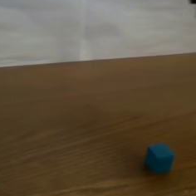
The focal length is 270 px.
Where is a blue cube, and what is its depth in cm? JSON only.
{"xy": [159, 158], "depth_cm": 35.1}
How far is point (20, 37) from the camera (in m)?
0.62
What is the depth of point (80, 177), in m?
0.35
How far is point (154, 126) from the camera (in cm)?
45.4
